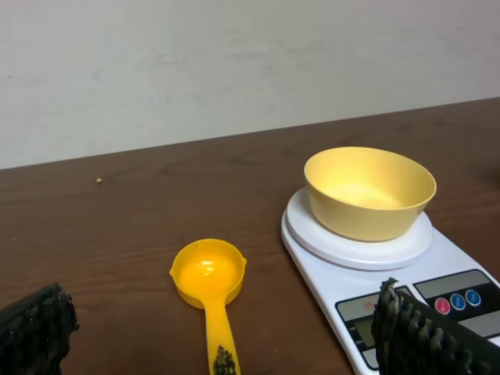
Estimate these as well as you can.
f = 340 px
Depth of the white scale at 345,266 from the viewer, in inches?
Approximately 11.7 in.

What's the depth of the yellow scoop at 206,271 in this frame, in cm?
Approximately 33.1 cm.

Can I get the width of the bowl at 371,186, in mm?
Approximately 106 mm.

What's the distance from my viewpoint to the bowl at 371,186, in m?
Approximately 0.367 m.

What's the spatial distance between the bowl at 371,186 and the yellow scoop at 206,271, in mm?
Approximately 198 mm.

